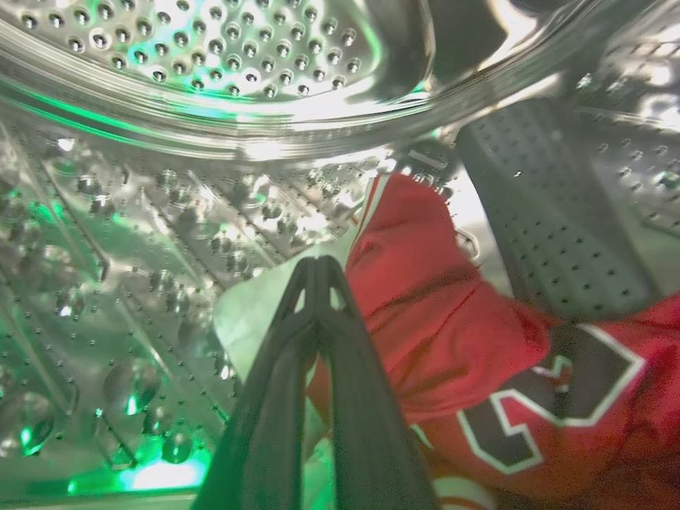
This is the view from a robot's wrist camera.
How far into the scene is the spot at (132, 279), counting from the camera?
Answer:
about 20.7 centimeters
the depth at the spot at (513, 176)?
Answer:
about 21.4 centimeters
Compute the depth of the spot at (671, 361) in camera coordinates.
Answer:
about 12.5 centimeters
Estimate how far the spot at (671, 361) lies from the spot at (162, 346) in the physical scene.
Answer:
about 23.3 centimeters
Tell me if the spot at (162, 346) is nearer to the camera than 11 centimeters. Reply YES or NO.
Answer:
NO
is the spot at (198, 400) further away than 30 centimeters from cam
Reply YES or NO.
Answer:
NO
